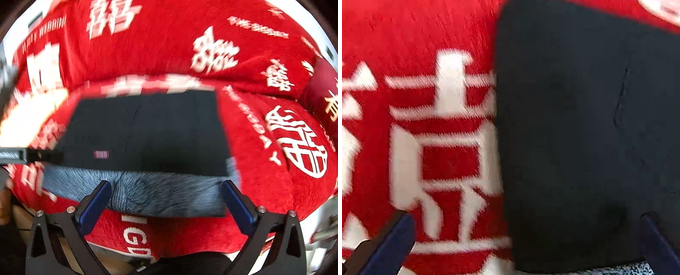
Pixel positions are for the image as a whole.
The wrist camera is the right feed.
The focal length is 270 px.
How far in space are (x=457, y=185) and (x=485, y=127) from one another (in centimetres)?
4.4

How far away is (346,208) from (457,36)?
158mm

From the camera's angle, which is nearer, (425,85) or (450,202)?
(450,202)

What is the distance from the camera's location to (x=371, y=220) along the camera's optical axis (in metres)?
0.145

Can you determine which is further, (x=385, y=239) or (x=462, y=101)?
(x=462, y=101)

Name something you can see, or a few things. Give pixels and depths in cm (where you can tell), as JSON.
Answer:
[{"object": "pants", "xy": [630, 122]}, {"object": "red cover", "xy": [402, 22], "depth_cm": 20.8}]

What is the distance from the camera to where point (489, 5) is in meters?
0.233

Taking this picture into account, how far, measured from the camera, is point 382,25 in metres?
0.204

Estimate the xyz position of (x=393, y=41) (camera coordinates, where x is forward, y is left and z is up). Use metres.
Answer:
(0.197, 0.099, 0.079)

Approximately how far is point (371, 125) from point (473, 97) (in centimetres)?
7.5

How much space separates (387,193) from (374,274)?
0.083m

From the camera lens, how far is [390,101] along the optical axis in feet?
0.573

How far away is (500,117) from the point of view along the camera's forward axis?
0.166 meters

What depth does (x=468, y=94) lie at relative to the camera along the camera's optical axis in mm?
187

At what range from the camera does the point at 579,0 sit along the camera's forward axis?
26.4cm

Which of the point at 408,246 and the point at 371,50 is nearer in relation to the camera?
the point at 408,246

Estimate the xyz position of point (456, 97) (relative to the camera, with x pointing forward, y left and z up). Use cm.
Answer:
(18.5, 3.9, 2.8)

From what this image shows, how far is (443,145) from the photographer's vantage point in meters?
0.170
